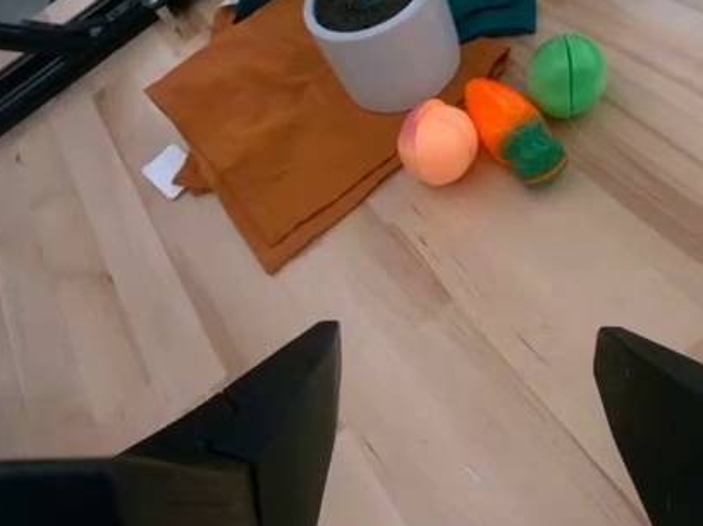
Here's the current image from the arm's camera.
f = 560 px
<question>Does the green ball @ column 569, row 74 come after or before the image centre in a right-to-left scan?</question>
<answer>Before.</answer>
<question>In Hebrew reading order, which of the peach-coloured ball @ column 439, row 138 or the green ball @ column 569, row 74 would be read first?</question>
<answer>The green ball.</answer>
